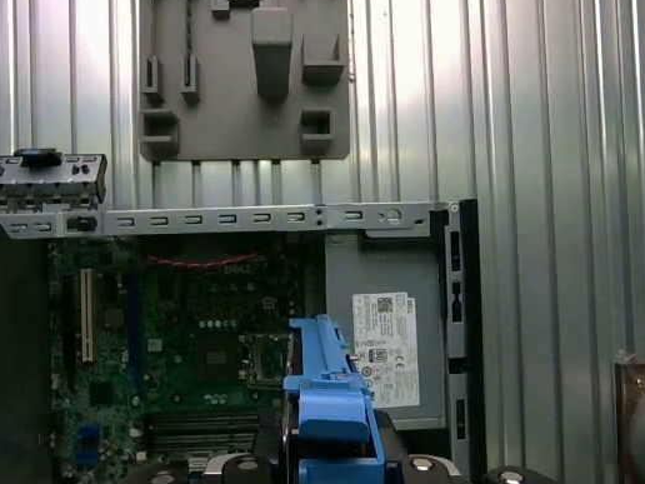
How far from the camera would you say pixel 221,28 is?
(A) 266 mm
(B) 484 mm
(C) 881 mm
B
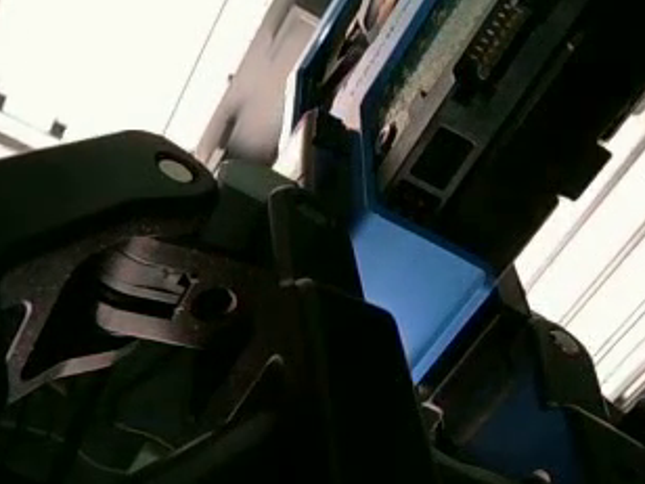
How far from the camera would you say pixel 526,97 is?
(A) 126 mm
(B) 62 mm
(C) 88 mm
A
